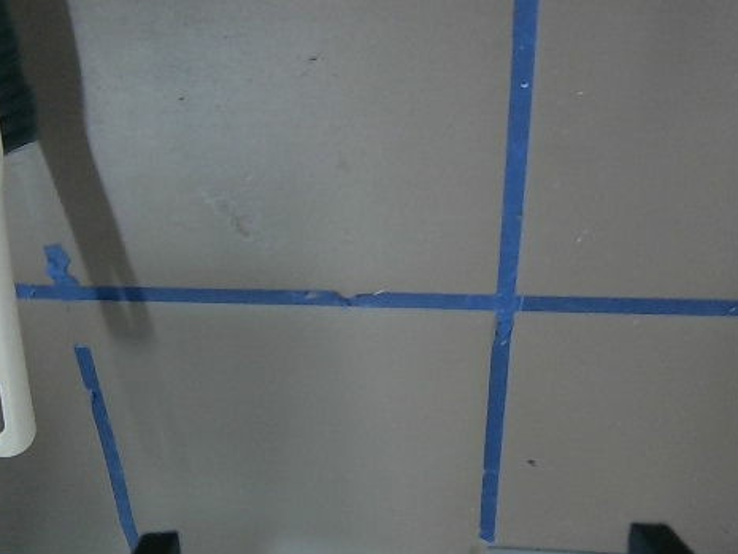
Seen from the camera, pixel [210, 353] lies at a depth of 41 centimeters.
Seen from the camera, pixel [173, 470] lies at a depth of 45 centimeters.
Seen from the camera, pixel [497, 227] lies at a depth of 35 centimeters.
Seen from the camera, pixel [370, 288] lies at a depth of 38 centimeters.
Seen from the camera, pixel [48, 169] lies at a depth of 36 centimeters.
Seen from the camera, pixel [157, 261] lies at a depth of 38 centimeters.
